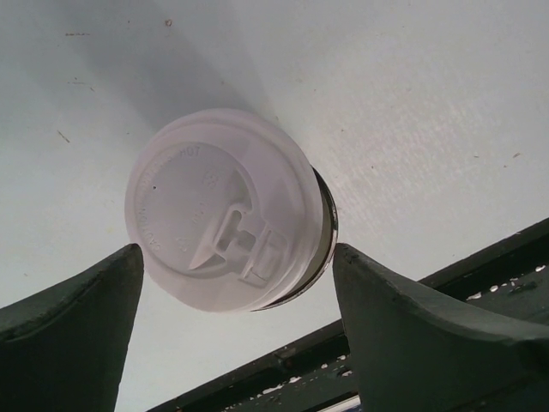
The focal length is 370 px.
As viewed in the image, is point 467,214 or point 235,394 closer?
point 467,214

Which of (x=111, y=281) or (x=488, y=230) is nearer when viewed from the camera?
(x=111, y=281)

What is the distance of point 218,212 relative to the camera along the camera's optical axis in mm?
150

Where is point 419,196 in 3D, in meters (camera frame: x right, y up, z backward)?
(0.100, 0.006, -0.264)

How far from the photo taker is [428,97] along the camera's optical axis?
0.236 meters

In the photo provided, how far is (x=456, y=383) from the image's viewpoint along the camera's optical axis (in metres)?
0.068

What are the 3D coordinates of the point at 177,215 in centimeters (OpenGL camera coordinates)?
(-4.2, -0.4, -15.4)

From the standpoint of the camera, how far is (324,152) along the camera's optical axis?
0.249 m

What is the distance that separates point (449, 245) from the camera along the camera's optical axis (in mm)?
279

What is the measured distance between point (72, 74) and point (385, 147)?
0.208 meters

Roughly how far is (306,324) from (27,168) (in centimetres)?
24.6

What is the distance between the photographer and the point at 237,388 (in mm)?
341

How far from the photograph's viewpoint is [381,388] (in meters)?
0.102

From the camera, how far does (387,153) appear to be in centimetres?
25.0

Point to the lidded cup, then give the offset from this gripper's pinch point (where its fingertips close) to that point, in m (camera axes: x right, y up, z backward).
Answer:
(223,206), offset (-0.006, 0.018, -0.001)

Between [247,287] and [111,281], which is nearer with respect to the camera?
[111,281]

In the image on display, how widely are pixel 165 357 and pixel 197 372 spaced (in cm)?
3.3

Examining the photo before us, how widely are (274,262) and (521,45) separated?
20.1 centimetres
